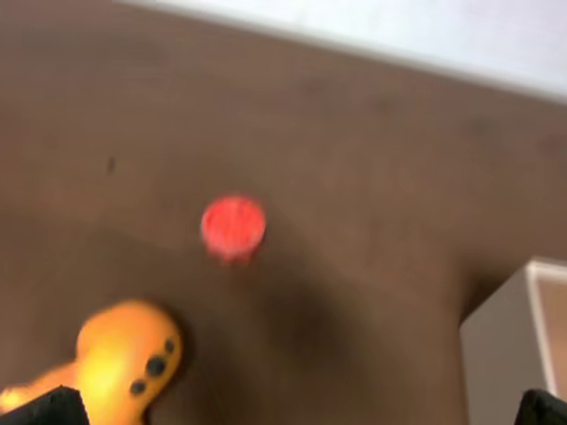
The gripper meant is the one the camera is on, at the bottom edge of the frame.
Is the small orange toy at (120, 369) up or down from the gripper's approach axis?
down
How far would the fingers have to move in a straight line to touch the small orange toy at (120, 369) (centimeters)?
19.1
